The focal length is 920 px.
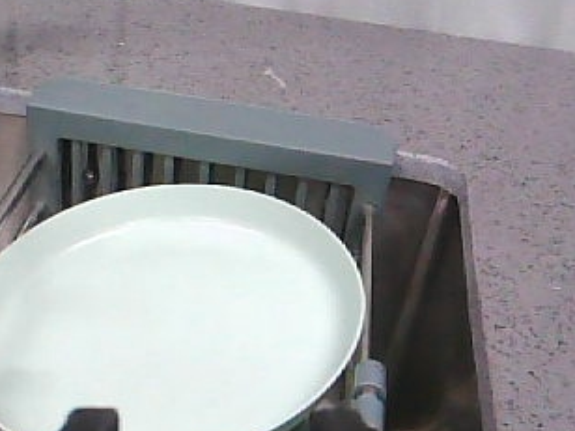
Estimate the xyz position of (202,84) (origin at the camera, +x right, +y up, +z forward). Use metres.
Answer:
(-0.049, 0.075, 0.528)

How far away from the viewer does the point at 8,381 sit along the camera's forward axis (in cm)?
39.2

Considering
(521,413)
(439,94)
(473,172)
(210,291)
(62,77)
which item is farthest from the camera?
(439,94)

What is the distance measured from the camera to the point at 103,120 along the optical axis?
480 millimetres

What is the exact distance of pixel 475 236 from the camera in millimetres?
430

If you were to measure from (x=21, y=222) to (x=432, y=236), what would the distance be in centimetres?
21.6

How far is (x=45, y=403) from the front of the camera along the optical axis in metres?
0.383

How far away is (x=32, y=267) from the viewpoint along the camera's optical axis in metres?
0.451

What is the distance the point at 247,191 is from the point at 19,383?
15.4 cm

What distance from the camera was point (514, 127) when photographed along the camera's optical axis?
1.735 ft

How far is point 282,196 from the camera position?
495mm

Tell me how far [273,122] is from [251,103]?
28 millimetres

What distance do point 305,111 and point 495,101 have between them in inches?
4.61

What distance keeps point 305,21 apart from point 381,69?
0.080 m

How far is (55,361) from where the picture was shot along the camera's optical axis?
406 mm

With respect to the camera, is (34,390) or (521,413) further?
(34,390)

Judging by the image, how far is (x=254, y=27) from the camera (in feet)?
1.989

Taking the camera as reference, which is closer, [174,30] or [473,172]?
[473,172]

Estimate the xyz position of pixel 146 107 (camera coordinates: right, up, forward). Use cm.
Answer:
(-7.6, 5.8, 49.3)

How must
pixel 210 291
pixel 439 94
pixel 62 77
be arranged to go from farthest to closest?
pixel 439 94, pixel 62 77, pixel 210 291

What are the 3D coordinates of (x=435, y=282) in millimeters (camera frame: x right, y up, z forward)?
(73, -34, 466)

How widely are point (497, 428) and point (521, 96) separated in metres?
0.287
